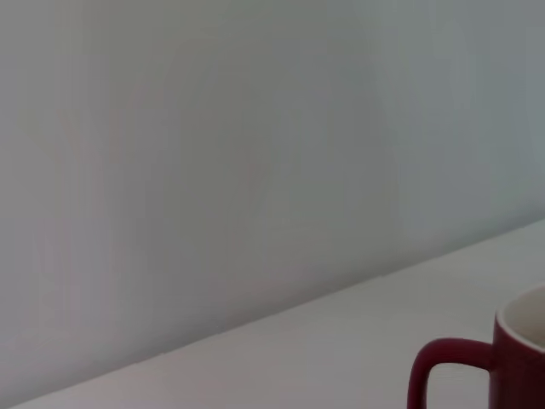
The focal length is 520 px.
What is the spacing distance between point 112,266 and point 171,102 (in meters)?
0.151

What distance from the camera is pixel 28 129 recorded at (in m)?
0.401

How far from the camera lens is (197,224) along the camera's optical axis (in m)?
0.486

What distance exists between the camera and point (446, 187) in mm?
653

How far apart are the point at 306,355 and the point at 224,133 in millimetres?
214

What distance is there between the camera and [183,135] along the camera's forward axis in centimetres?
45.4

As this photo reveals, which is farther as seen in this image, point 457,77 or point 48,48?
point 457,77

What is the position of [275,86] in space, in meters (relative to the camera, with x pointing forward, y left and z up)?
(0.510, -0.008, 0.118)

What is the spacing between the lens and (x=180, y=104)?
44.8cm

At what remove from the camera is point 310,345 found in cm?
48.1

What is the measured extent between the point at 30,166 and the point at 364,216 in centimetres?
35.6

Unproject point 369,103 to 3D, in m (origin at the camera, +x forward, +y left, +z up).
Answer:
(0.571, -0.112, 0.113)

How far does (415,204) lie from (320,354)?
9.99 inches

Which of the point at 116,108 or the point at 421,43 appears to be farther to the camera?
the point at 421,43

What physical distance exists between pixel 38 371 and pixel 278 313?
0.233 meters

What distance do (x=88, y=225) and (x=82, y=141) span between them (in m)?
0.071

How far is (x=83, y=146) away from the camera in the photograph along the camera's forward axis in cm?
42.2

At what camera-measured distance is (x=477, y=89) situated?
2.102 ft

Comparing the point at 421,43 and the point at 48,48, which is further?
the point at 421,43

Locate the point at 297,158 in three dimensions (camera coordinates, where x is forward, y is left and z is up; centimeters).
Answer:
(53.9, -3.2, 5.0)

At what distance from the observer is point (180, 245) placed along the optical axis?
1.594 ft
